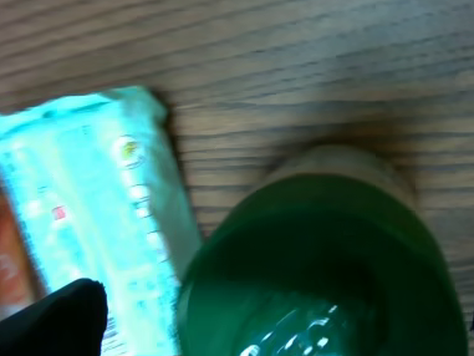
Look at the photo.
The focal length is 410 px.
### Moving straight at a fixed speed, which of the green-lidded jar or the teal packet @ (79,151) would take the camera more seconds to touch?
the teal packet

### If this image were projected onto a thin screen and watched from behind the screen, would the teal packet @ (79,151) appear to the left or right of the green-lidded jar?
right

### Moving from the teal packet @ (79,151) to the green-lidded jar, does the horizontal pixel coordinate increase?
yes

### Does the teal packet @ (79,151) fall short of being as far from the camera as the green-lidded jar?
no

